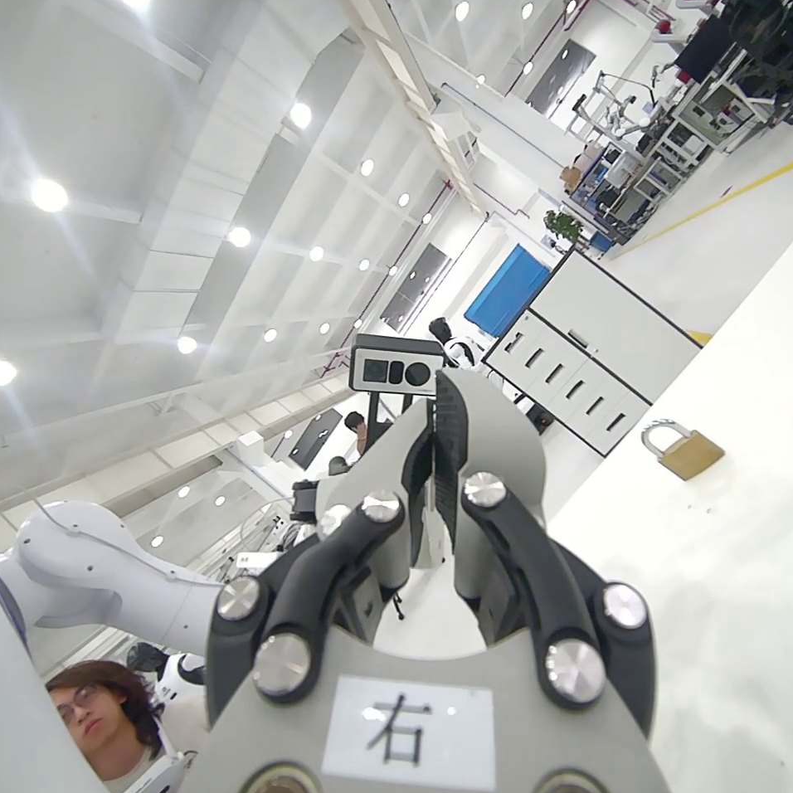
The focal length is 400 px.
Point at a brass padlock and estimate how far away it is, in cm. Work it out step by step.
Pixel: (691, 454)
Edge pixels: (665, 467), (691, 431)
Apparent span = √((691 − 665)² + (467 − 431)²) = 44 px
Real span ≈ 4.0 cm
Distance = focal length × real span / apparent span = 400 × 4.0 / 44 = 36.4 cm
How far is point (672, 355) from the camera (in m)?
2.300
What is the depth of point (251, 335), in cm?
488.0
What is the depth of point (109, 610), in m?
0.418
